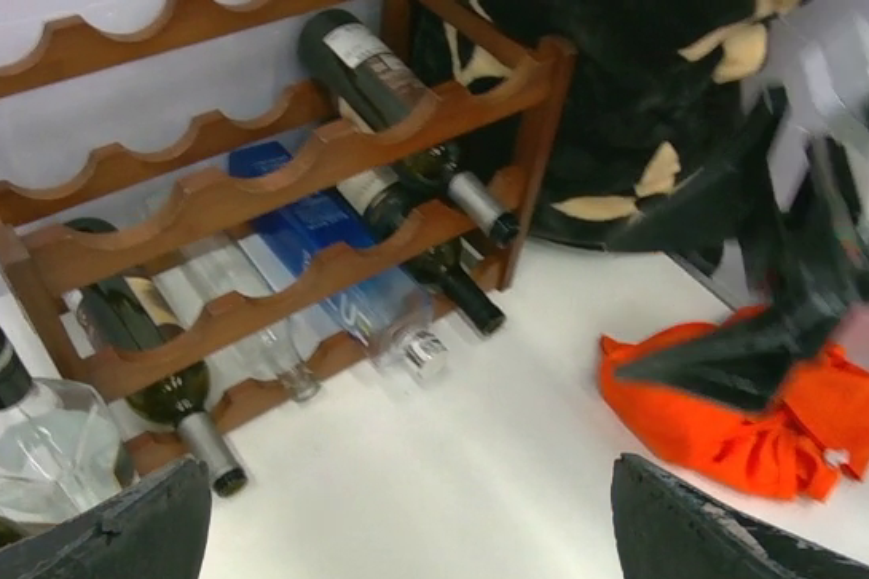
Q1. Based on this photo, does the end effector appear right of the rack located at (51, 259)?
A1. yep

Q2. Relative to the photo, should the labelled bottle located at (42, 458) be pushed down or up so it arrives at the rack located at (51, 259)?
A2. up

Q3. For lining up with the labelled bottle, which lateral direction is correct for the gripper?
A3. left

